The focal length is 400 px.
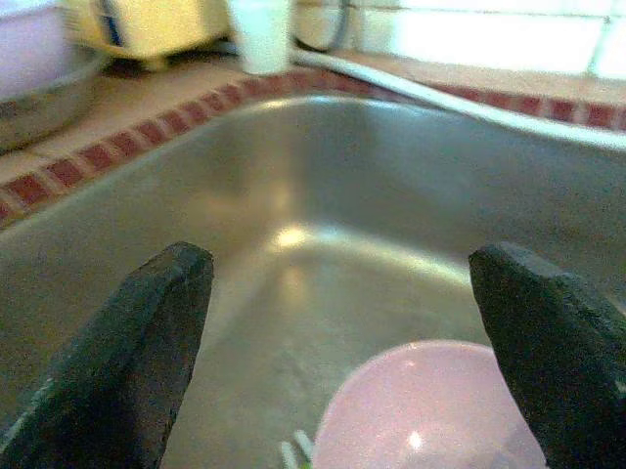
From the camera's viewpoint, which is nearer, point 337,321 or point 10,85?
point 10,85

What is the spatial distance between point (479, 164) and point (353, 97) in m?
0.104

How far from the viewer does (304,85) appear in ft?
1.005

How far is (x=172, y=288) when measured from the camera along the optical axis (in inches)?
2.81

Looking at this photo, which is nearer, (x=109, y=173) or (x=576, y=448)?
(x=576, y=448)

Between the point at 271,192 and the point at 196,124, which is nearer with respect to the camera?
the point at 196,124

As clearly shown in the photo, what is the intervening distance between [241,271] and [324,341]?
0.091 m

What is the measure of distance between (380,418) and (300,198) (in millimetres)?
184

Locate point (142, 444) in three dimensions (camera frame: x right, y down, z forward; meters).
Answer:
(-0.027, 0.035, 0.063)

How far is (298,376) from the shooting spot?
0.897 feet

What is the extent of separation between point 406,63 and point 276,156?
0.436 feet

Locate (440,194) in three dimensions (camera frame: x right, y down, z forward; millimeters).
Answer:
(96, -26, 294)

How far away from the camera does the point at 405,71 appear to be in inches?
12.08

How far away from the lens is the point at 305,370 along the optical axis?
0.911 ft

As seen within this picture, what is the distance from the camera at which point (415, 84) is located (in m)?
0.274

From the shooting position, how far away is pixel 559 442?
0.068 metres

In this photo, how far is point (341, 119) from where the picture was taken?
0.302 meters

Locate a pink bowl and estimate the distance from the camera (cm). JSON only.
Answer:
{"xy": [431, 411], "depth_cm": 23.1}
